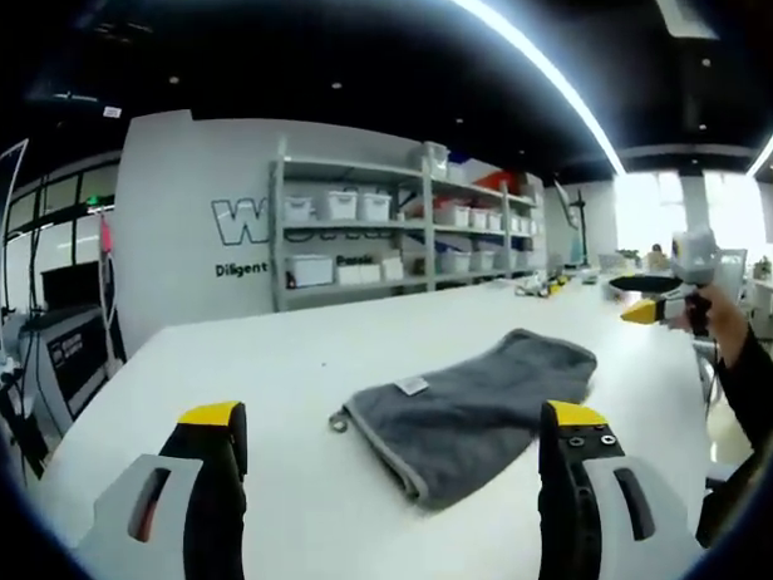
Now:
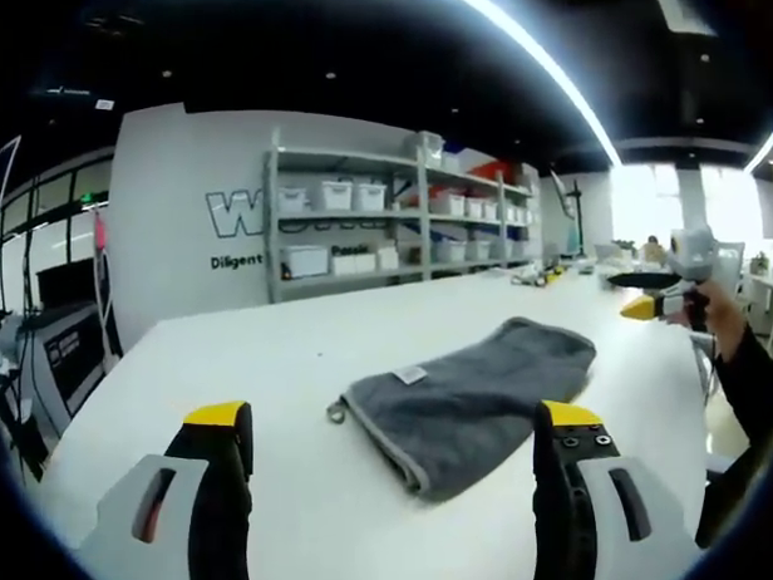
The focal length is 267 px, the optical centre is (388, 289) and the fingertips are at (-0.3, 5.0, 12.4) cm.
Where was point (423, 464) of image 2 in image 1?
[423, 474]
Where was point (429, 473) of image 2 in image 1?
[428, 483]
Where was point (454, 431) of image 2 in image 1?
[455, 442]
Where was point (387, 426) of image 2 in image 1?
[388, 436]
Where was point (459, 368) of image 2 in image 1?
[461, 380]
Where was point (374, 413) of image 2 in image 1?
[376, 424]
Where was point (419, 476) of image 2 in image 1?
[418, 485]
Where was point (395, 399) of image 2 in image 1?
[397, 410]
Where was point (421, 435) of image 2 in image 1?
[421, 445]
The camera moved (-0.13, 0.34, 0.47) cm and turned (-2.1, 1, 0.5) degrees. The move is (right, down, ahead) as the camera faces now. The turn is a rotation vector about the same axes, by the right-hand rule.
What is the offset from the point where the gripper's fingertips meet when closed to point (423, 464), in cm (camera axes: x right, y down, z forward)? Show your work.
Match in image 1: (423, 474)
Lens distortion: too large to triangulate
Estimated depth ≈ 17.0 cm
Right of the camera ≈ 2.7 cm
Down from the camera ≈ 13.3 cm
Offset = (right, down, depth) - fingertips = (2.7, 13.3, 17.0) - (-0.3, 5.0, 12.4) = (3.0, 8.3, 4.6) cm
Would the fingertips close on that exact spot? no
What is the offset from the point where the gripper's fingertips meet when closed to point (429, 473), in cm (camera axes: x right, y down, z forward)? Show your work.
Match in image 1: (428, 483)
Lens distortion: too large to triangulate
Estimated depth ≈ 16.2 cm
Right of the camera ≈ 3.1 cm
Down from the camera ≈ 13.7 cm
Offset = (right, down, depth) - fingertips = (3.1, 13.7, 16.2) - (-0.3, 5.0, 12.4) = (3.4, 8.7, 3.8) cm
Would the fingertips close on that exact spot? no
